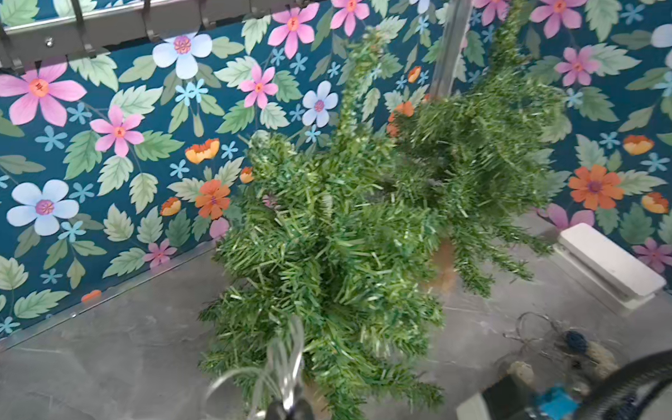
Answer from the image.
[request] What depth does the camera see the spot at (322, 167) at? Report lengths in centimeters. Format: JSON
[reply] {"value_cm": 29.1}
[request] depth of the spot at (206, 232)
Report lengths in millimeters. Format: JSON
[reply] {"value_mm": 725}
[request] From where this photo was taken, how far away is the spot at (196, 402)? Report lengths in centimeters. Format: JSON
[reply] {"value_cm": 50.6}
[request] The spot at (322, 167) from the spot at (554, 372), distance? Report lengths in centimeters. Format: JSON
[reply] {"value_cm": 50.8}
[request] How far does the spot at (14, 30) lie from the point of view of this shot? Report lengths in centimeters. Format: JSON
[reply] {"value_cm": 36.4}
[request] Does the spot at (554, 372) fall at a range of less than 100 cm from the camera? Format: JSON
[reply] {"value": true}
